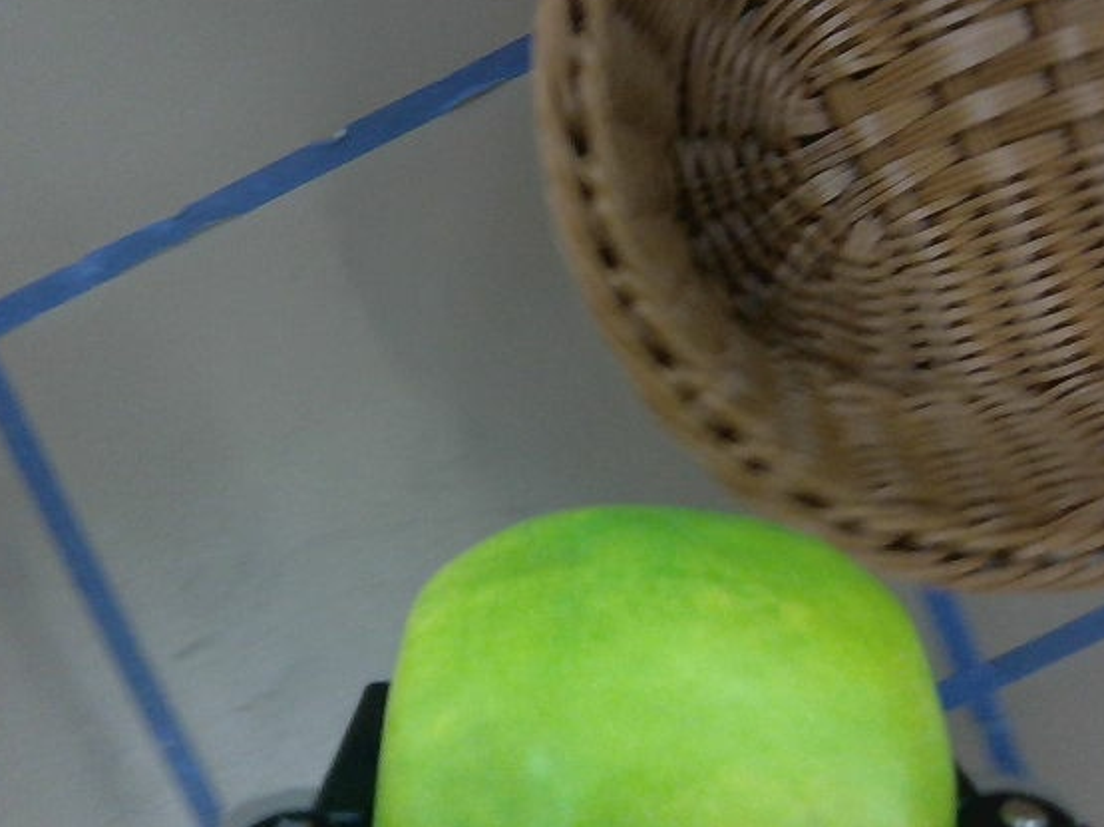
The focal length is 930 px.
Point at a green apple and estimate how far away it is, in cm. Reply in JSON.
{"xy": [635, 682], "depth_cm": 10.8}
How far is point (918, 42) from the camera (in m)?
0.269
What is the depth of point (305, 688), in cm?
29.1
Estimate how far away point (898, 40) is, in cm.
26.9
